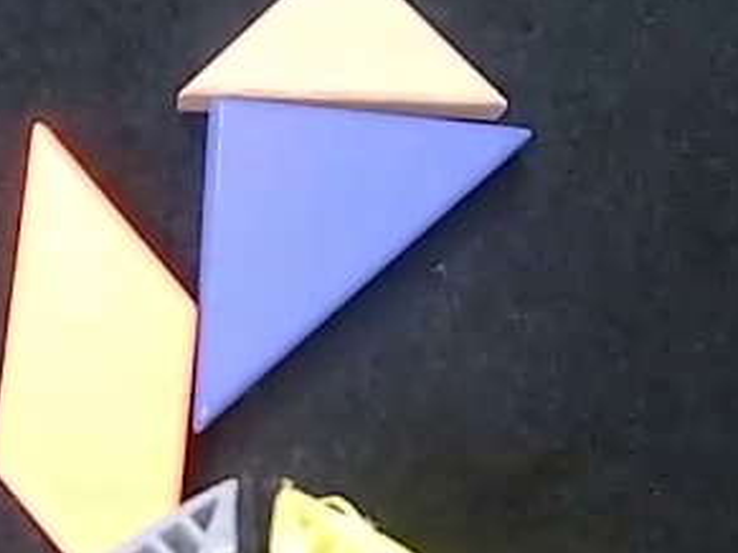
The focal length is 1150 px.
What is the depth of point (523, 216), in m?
0.18
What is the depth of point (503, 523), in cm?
16.9
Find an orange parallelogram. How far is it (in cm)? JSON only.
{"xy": [97, 356], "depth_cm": 15.8}
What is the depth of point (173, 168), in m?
0.17
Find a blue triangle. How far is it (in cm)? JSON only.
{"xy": [308, 239], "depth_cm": 16.4}
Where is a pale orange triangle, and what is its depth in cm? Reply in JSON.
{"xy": [346, 34], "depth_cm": 16.9}
